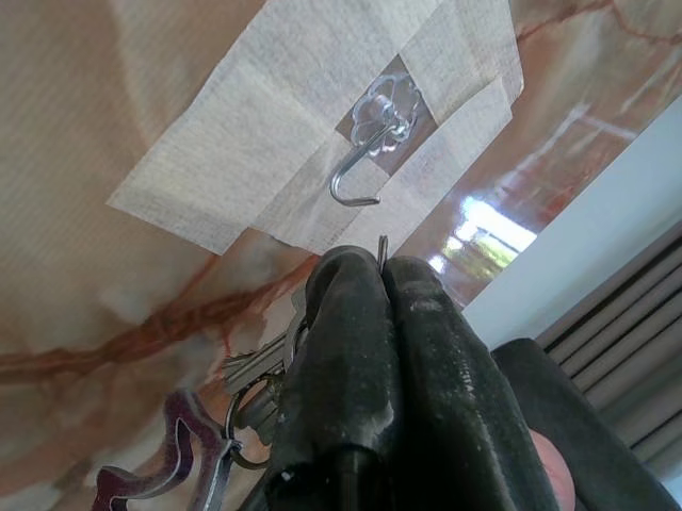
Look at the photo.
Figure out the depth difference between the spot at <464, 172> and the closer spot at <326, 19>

76 mm.

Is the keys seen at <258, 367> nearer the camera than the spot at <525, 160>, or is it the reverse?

The keys seen at <258, 367>.

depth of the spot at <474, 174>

171 mm.

